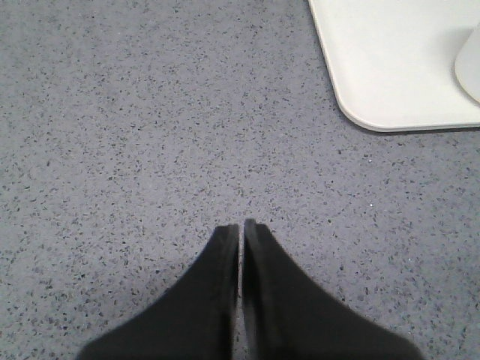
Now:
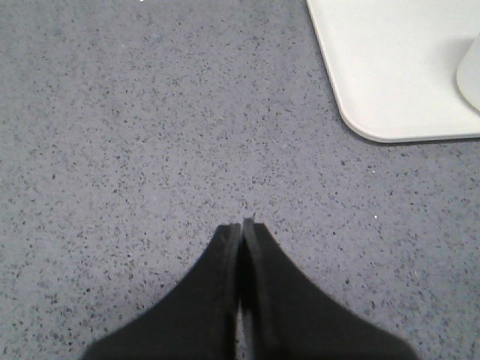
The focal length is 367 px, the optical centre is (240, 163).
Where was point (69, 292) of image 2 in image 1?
[64, 278]
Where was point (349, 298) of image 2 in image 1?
[343, 284]
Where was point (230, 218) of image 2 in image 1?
[226, 206]
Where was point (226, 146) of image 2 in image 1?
[222, 135]
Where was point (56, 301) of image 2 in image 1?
[51, 286]
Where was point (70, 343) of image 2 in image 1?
[65, 328]
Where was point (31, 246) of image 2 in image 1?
[25, 232]
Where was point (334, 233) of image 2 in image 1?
[329, 221]
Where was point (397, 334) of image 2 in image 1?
[390, 320]
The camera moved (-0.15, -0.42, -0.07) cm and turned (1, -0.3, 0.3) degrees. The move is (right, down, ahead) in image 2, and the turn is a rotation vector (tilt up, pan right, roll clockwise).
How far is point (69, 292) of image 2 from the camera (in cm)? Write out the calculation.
In image 1: (64, 278)
Lens distortion: small
Corrected for the turn = (64, 278) rotated by (-1, 0.3, -0.3) degrees = (66, 286)
Parallax in y = 286 - 292 = -6 px, too small to triangulate
Estimated depth ≈ 22.8 cm
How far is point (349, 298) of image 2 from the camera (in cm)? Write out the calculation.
In image 1: (343, 284)
Lens distortion: small
Corrected for the turn = (343, 284) rotated by (-1, 0.3, -0.3) degrees = (346, 291)
Parallax in y = 291 - 298 = -7 px, too small to triangulate
Estimated depth ≈ 23.2 cm
